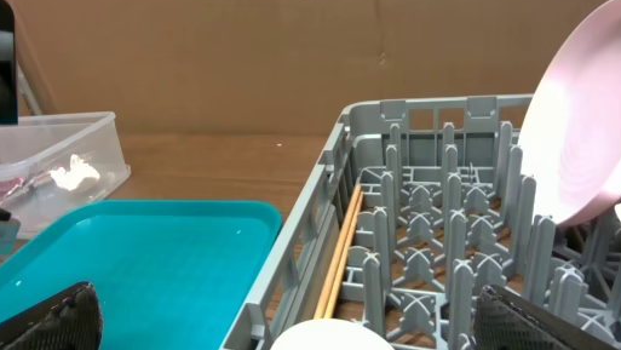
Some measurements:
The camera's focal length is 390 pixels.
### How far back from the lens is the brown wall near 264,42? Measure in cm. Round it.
62 centimetres.

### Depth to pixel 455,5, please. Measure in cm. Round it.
52 centimetres.

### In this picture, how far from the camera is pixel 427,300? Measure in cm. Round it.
30 centimetres.

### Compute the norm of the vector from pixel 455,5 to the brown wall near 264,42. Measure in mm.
283 millimetres.

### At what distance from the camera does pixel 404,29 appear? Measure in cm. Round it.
55 centimetres.

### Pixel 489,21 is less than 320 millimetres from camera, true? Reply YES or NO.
NO.

